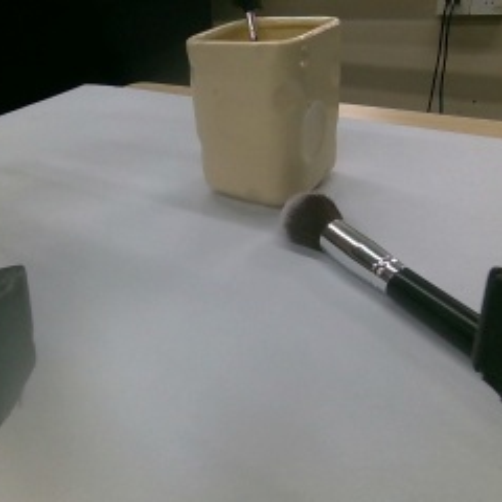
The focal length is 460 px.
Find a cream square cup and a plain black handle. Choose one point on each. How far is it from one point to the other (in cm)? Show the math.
Cream square cup: at (264, 82), depth ≈ 26.4 cm
Plain black handle: at (419, 298), depth ≈ 20.8 cm
Gap across the image ≈ 13.6 cm
Depth gap = 26.4 - 20.8 = 5.6 cm
Total distance = √(gap across the image² + depth gap²) = √(13.6² + 5.6²) = 14.7 cm
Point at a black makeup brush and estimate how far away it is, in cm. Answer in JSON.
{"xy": [316, 229], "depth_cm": 26.0}
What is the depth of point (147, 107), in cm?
55.3
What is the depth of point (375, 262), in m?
0.23
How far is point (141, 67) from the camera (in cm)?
119.9
